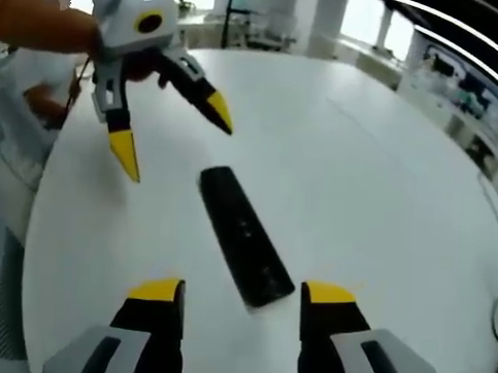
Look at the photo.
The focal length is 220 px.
To grasp the remote, the gripper must open about 0.041 meters.
The table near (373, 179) has a depth from the camera of 0.284 meters.
From where the picture was taken, the remote is about 0.183 meters away.
